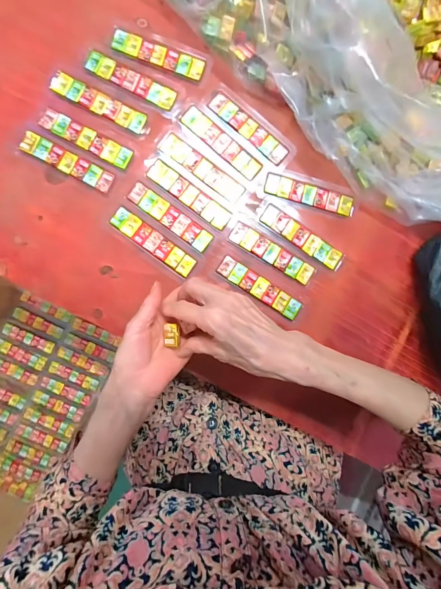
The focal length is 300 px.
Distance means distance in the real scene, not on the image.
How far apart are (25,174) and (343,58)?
405 millimetres

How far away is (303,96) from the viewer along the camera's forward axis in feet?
1.22

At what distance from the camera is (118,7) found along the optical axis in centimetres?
39.3

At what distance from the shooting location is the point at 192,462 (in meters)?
0.36

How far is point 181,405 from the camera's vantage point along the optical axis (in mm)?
426

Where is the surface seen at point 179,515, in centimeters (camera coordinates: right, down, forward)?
(-3.8, 20.5, 27.4)

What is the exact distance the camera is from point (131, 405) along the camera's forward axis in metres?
0.29

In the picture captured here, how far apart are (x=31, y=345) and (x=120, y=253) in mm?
470

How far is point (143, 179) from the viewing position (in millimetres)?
379

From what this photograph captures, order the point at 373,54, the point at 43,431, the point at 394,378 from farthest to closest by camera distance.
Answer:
the point at 43,431, the point at 373,54, the point at 394,378

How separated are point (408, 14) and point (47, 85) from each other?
45.3 cm

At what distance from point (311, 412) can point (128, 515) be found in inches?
9.60

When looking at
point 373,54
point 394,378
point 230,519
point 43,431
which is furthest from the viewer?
point 43,431

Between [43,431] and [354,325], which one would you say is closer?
[354,325]

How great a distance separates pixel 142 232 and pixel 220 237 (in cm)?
9.9

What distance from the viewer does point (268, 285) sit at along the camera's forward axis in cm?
38.6

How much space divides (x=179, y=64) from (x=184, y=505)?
51.3 centimetres

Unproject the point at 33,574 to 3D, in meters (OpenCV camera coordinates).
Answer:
(-0.146, 0.218, 0.231)

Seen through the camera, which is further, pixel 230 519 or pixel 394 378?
pixel 394 378

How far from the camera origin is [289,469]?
0.37 metres

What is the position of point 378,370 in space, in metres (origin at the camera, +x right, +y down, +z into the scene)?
(0.161, 0.077, 0.301)

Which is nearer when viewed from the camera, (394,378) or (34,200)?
(394,378)

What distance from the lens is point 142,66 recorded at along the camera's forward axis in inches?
15.09
